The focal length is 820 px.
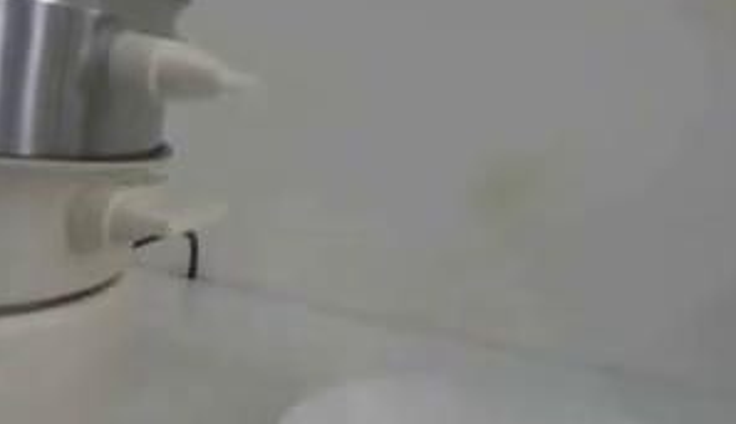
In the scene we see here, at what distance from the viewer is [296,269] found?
734 millimetres

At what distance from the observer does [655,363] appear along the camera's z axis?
2.425 feet

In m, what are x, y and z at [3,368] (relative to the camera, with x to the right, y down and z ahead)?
(-0.136, 0.058, 0.287)

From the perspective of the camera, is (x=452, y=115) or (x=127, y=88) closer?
(x=127, y=88)

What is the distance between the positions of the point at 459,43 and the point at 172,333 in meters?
0.343

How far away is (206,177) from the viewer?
0.727 meters

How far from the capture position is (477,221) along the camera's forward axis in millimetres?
728

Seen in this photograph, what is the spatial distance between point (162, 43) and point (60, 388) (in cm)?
14.4

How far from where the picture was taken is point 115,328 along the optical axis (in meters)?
0.356

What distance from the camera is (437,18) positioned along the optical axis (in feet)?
2.340

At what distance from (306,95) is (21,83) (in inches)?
18.05

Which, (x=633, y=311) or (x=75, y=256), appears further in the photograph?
(x=633, y=311)

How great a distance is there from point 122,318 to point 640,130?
50.0cm

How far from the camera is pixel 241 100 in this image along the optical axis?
0.720 meters

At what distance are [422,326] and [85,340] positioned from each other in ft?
1.450

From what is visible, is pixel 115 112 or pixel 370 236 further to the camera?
pixel 370 236

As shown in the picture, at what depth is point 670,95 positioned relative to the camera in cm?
71.4

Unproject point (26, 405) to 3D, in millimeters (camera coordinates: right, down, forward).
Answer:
(-134, 75, 301)

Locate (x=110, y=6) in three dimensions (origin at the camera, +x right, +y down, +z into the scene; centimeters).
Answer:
(-9.6, -7.6, 30.1)

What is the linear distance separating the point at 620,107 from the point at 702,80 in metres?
0.067

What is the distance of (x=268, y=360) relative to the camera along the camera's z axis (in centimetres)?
56.5
